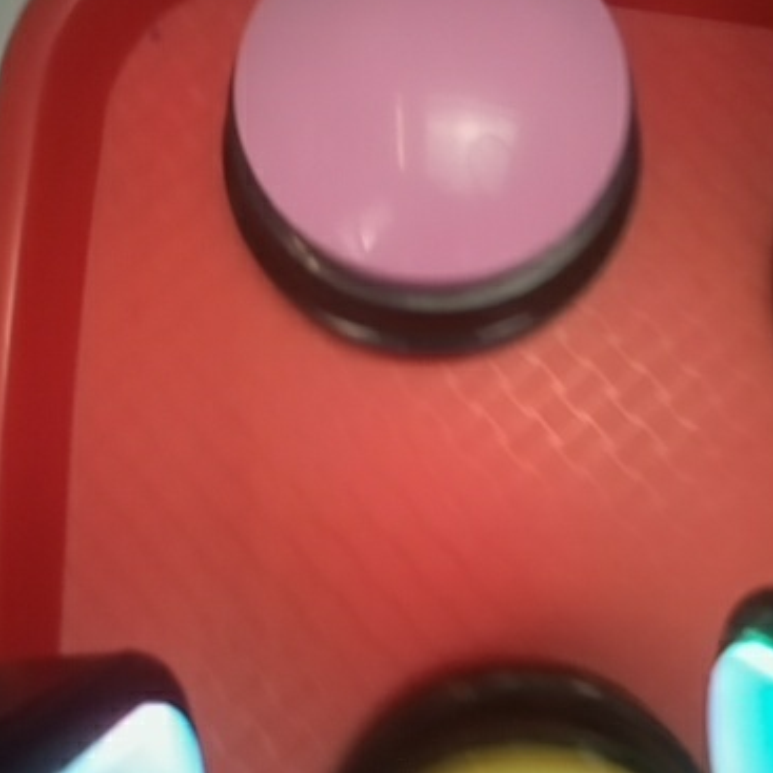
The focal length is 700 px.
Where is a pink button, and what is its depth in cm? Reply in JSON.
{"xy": [430, 81], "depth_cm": 11.7}
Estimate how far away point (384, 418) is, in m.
0.150
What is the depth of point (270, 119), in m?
0.119
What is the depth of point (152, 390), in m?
0.149
